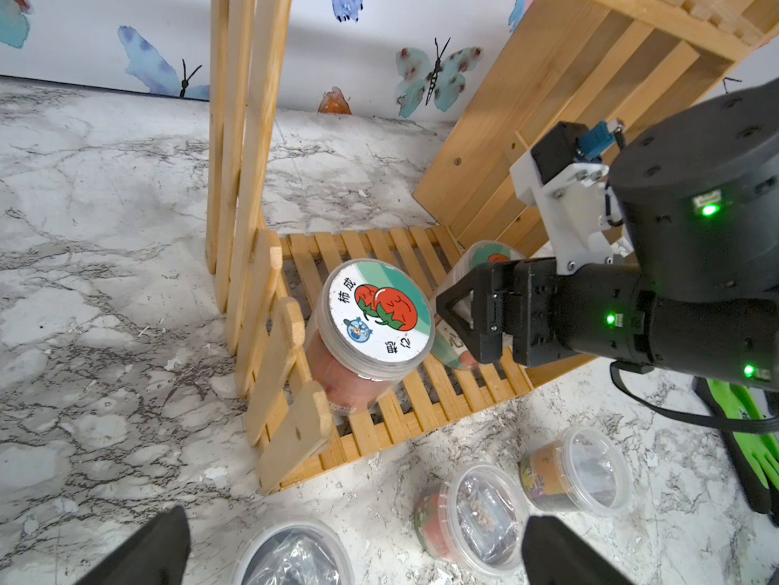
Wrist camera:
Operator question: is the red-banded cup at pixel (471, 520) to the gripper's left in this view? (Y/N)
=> N
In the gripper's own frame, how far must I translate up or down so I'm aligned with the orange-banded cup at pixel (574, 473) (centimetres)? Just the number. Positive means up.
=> -14.5
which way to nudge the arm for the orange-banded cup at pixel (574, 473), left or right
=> right
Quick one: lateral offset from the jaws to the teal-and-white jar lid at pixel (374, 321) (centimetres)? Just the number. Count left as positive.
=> -1.3
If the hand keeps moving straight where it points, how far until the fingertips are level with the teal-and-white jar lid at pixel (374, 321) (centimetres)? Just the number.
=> 15.1
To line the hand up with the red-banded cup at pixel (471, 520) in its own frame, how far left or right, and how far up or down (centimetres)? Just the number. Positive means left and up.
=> -8.1, -13.7
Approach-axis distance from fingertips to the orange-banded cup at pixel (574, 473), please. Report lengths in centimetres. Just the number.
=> 15.0
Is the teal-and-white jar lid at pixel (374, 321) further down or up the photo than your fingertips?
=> up
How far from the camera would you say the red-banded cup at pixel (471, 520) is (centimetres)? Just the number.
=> 25.0
